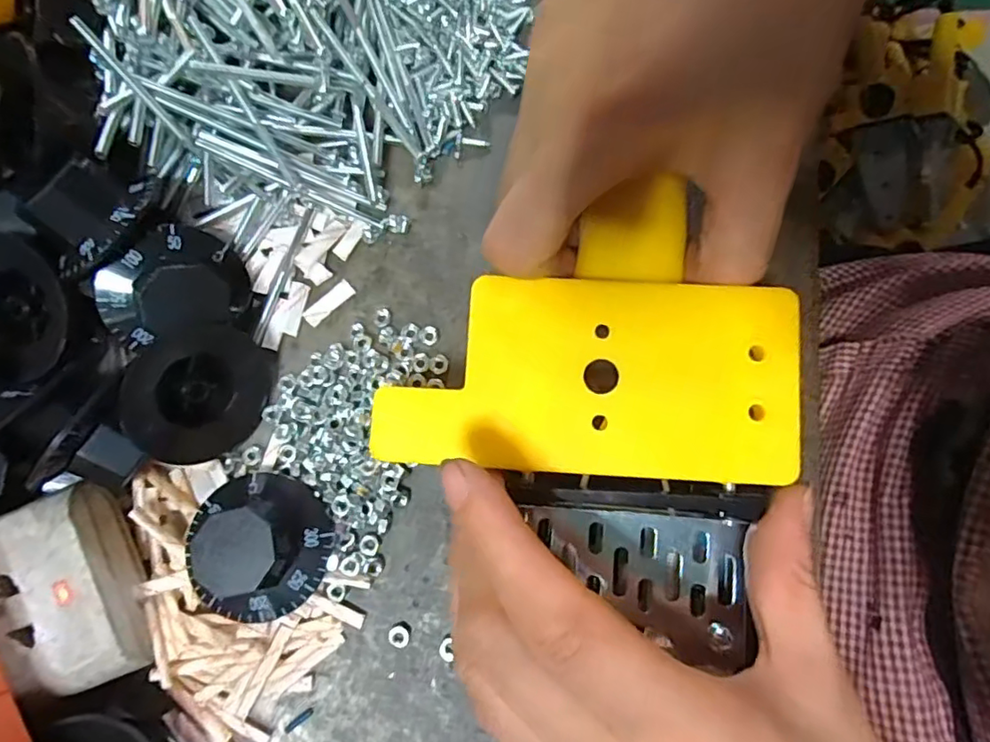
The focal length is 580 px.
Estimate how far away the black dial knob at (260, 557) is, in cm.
19.3
